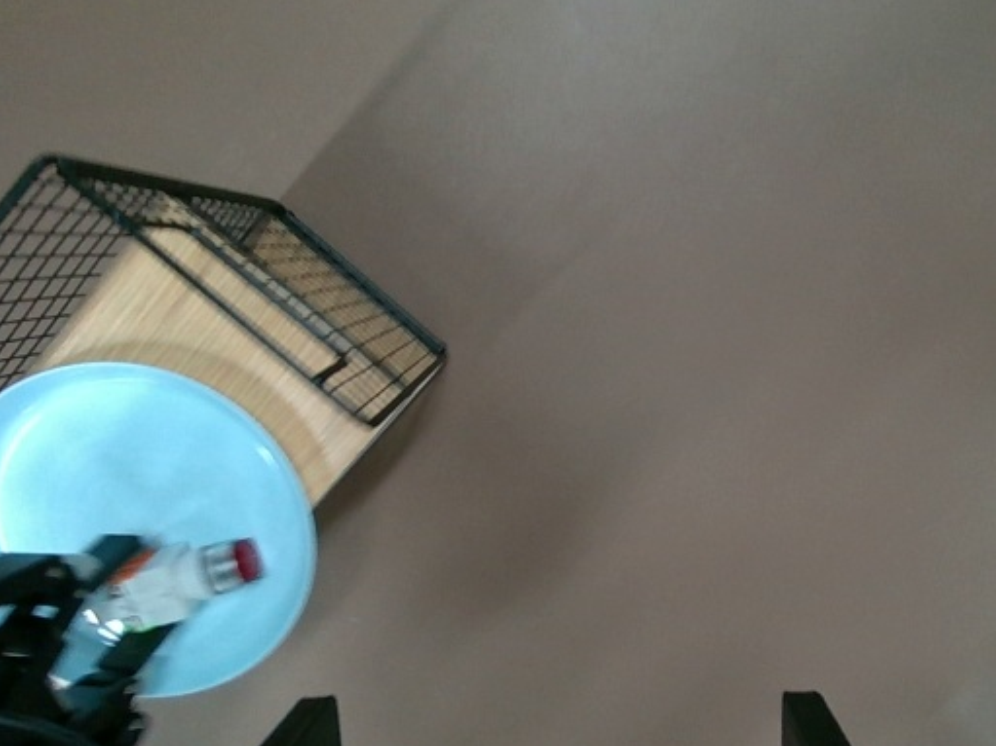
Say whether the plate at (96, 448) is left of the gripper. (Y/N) Y
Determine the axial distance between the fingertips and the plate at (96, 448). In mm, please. 233 mm
